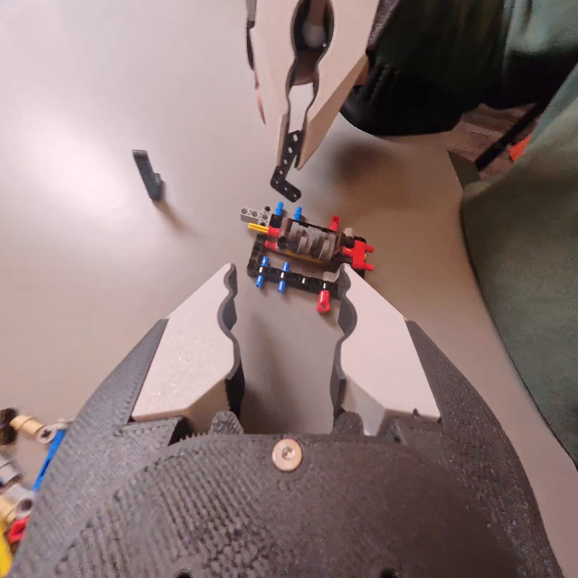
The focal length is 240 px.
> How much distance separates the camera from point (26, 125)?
19.0 centimeters.
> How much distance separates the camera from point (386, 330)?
8.7 centimeters.
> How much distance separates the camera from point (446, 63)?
27.9 centimeters.
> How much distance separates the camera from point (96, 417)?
6.0 centimeters.
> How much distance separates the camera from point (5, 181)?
16.8 centimeters.
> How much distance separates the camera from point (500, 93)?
30.0 centimeters.
